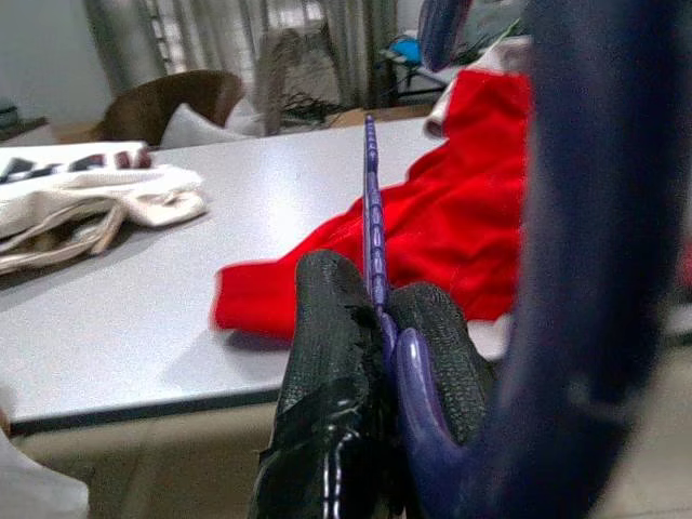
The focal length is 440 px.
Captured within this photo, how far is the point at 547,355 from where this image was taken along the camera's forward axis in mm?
54

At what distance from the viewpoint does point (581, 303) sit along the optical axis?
0.169 feet

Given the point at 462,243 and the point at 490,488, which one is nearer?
the point at 490,488

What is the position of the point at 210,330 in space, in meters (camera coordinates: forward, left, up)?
(0.339, 0.105, -0.059)

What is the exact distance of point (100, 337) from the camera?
0.343 m

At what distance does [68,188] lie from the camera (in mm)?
481

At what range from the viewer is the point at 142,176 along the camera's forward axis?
54.8 centimetres

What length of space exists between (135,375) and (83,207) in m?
0.260

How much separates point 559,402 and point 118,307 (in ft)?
1.299

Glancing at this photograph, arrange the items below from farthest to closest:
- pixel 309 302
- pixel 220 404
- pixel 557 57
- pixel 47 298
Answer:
pixel 47 298 → pixel 220 404 → pixel 309 302 → pixel 557 57

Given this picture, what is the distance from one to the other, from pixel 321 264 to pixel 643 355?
57 mm

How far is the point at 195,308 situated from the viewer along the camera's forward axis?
366mm

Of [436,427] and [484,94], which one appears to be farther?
[484,94]

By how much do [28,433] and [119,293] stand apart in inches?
5.68

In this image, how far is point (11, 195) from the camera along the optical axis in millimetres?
444

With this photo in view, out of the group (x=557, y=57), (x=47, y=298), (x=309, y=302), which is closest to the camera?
(x=557, y=57)

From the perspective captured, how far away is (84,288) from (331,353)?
0.425 metres

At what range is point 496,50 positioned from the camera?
0.466 meters

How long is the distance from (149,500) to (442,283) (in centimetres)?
98.9

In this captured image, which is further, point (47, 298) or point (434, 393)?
point (47, 298)

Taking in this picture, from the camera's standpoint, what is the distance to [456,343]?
0.232ft

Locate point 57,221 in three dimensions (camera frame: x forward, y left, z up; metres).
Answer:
(0.462, 0.308, 0.037)

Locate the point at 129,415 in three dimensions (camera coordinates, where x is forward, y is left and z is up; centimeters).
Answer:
(27.6, 13.8, -10.3)
